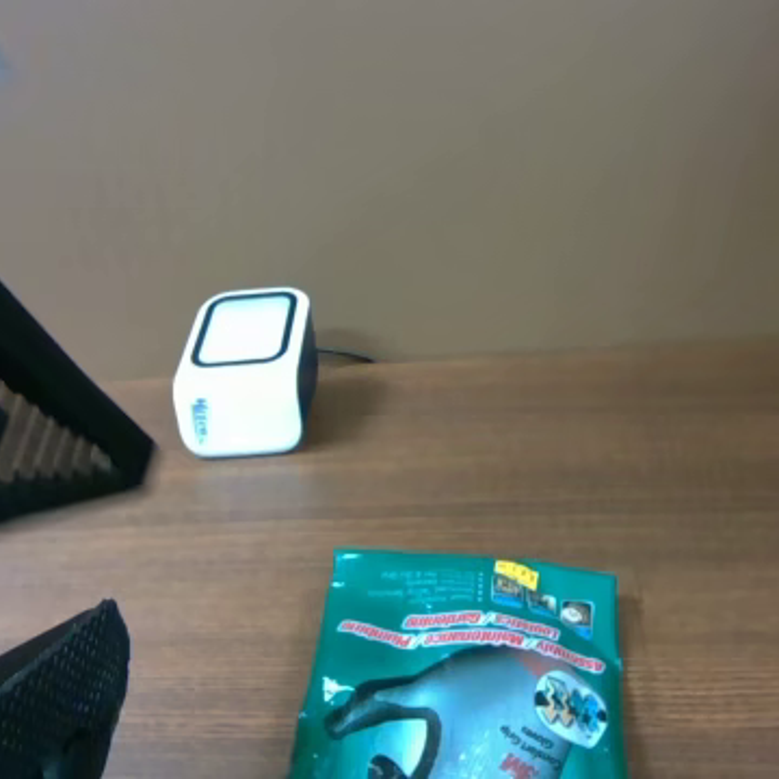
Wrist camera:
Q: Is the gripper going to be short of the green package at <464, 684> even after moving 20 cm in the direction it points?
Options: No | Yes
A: No
